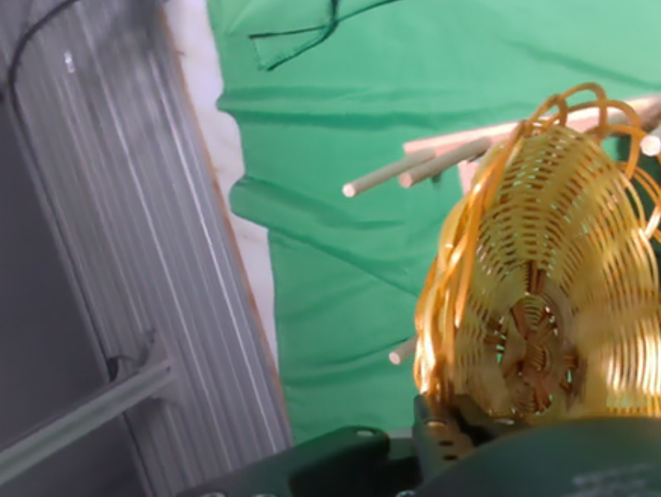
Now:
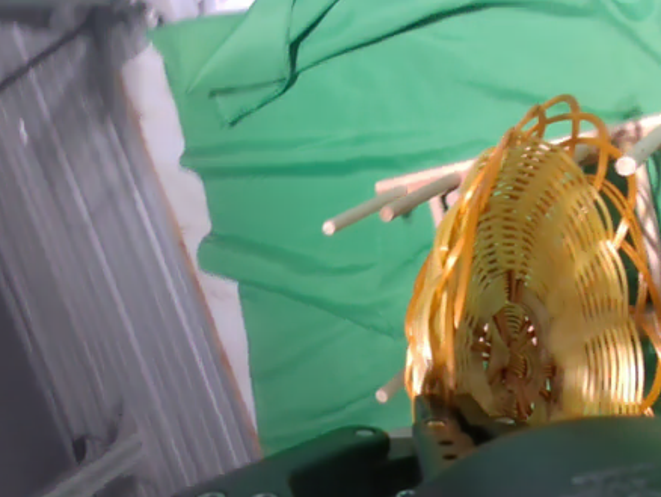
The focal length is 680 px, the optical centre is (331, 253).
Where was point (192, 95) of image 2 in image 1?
[231, 37]
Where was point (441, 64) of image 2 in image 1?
[484, 20]
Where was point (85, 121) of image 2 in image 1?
[128, 55]
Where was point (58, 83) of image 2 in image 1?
[104, 16]
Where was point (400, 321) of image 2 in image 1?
[423, 279]
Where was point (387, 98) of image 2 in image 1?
[426, 53]
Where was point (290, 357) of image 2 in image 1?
[314, 304]
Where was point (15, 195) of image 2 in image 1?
[60, 124]
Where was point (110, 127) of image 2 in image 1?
[152, 63]
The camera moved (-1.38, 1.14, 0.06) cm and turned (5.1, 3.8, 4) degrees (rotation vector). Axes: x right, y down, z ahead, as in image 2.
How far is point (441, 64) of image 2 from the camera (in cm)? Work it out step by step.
Match in image 1: (484, 20)
Lens distortion: small
Corrected for the turn = (484, 20) rotated by (-5.1, -3.8, -4) degrees = (420, 80)
Shift in x = 420 - 441 = -21 px
Pixels from centre = 420 - 331 = 89 px
Depth = (focal length × move right - pixels from centre × move ahead) / shift = (680 × (-1.38) - 89 × 0.06) / (-21) = (-938.4 - 5.34) / (-21) = -943.74 / (-21) = 44.9 cm
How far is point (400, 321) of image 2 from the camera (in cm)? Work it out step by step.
Match in image 1: (423, 279)
Lens distortion: small
Corrected for the turn = (423, 279) rotated by (-5.1, -3.8, -4) degrees = (382, 335)
Shift in x = 382 - 400 = -18 px
Pixels from centre = 382 - 331 = 51 px
Depth = (focal length × move right - pixels from centre × move ahead) / shift = (680 × (-1.38) - 51 × 0.06) / (-18) = (-938.4 - 3.06) / (-18) = -941.46 / (-18) = 52.3 cm
